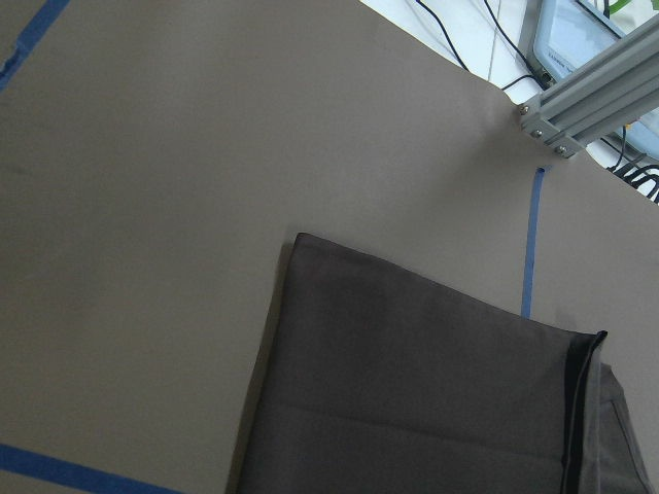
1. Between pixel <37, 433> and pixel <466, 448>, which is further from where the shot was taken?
pixel <466, 448>
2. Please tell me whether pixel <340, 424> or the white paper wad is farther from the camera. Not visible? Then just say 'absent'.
absent
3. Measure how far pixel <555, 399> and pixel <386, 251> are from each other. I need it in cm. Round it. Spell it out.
eighteen centimetres
